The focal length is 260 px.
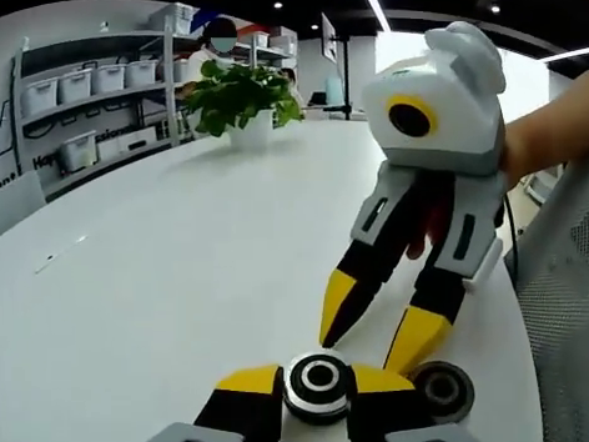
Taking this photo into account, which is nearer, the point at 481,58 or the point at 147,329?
the point at 481,58

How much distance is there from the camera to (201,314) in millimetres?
191

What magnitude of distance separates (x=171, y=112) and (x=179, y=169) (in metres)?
1.91

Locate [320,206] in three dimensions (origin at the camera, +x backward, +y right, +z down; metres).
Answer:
(-0.365, 0.035, -0.020)

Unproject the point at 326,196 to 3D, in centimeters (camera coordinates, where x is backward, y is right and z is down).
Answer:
(-39.8, 4.8, -3.7)

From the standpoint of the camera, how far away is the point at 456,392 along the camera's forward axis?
94mm

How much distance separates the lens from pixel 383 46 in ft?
15.02

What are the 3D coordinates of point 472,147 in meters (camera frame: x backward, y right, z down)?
(-0.107, 0.087, -0.039)

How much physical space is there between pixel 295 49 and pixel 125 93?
3.56 metres

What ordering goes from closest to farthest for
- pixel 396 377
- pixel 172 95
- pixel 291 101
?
pixel 396 377, pixel 291 101, pixel 172 95

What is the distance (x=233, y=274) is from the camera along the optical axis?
0.779 feet

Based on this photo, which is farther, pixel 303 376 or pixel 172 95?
pixel 172 95

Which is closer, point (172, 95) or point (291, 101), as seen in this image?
point (291, 101)

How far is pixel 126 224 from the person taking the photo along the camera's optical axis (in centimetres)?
37.0

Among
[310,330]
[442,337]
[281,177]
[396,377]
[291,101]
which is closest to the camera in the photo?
[396,377]

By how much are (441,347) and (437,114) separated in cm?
14.5

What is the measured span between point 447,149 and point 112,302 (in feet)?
0.96

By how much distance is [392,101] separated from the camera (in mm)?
117

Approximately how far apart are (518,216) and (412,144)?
2918 millimetres

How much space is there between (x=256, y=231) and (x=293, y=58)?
5.00 m

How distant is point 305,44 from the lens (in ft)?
16.49

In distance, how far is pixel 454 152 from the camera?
11.8 centimetres

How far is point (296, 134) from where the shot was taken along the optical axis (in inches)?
43.26
